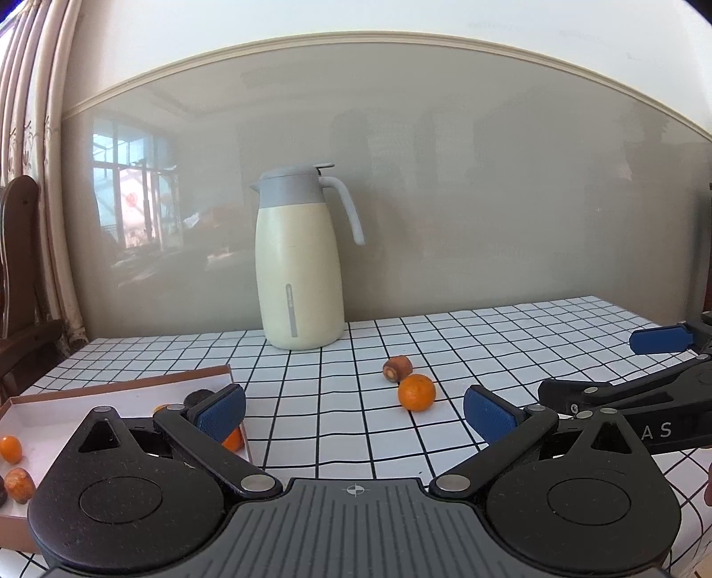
Q: Could you estimate how far the surface at (301, 206) is from the camera?
(A) 0.453 m (B) 0.819 m
A: A
Q: Which is nearer in depth, the surface at (507, 149) or the surface at (321, 221)?
(A) the surface at (321, 221) (B) the surface at (507, 149)
A: A
Q: How far back from the lens is the surface at (91, 296)?
(A) 0.336 m (B) 0.192 m (C) 0.109 m (D) 0.589 m
A: D
